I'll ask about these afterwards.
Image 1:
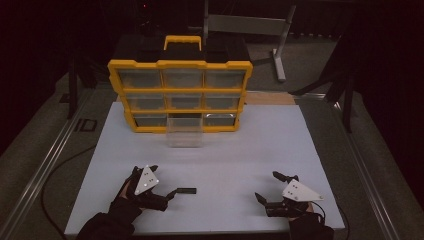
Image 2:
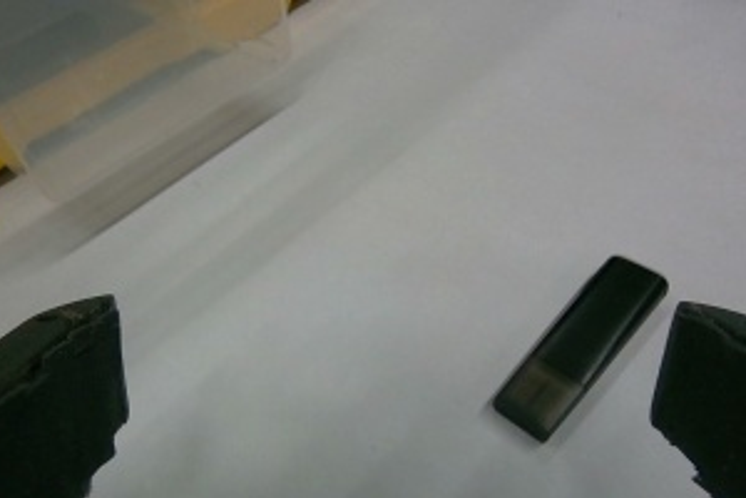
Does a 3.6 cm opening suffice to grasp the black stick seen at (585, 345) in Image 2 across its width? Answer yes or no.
yes
